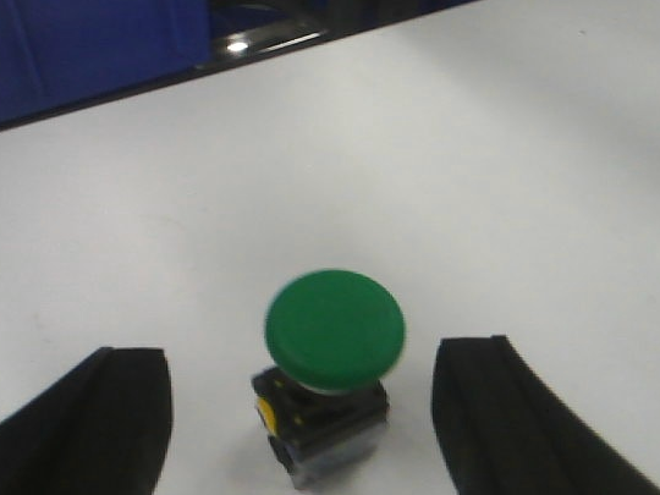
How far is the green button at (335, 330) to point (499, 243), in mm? ~144 millimeters
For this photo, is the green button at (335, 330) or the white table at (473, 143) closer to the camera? The green button is in front.
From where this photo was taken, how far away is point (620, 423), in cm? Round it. The camera is 23 centimeters from point (620, 423).
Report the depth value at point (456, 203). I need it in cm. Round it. Roughly 31 centimeters from the viewpoint.
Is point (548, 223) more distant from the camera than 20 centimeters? Yes.
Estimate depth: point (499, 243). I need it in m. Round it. Somewhere near 0.29 meters.
